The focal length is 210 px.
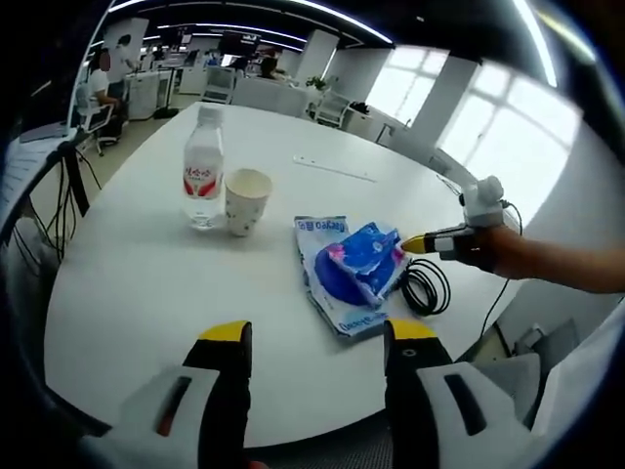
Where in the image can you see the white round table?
(138, 294)

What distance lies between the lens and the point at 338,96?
9.297 ft

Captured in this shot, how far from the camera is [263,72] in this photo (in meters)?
1.722

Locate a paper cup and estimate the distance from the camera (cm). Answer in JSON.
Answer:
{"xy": [245, 201], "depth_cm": 24.2}

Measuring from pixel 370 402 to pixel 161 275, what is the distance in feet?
0.967

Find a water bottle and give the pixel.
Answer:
(204, 181)

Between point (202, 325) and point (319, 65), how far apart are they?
19.746 feet

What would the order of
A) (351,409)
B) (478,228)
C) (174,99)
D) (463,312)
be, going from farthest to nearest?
(174,99) > (463,312) > (478,228) > (351,409)

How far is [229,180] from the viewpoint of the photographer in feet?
0.830

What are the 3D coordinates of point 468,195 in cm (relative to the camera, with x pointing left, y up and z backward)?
(-23.0, 5.8, -25.4)

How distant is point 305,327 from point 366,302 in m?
0.099

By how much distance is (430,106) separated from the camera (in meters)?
2.446

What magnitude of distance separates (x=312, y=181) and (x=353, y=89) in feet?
17.287

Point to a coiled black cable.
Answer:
[430, 285]

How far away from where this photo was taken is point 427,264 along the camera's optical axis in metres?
0.428

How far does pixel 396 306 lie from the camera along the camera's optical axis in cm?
30.5

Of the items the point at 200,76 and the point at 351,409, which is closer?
the point at 351,409

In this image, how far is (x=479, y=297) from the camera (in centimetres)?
42.1

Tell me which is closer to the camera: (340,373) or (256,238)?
(340,373)

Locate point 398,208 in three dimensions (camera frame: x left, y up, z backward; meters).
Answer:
(-0.238, 0.073, -0.582)

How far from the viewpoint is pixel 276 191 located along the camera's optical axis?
1.344 feet
